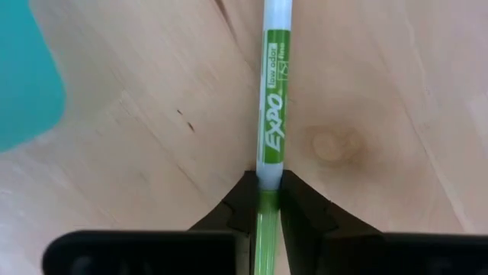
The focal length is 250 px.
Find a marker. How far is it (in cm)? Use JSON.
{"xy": [277, 27], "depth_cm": 8.9}
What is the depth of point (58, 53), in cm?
9.6
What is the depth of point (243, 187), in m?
0.086
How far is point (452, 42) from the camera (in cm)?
9.4
